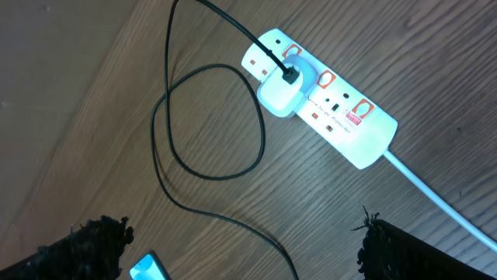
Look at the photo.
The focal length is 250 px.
Along the approach direction, how far must the gripper still advance to reach the small white socket strip @ (357, 132)?
(A) 11.1 cm
(B) 18.5 cm
(B)
to reach the small white socket strip @ (357, 132) do the jaws go right?
(A) Yes
(B) No
(A)
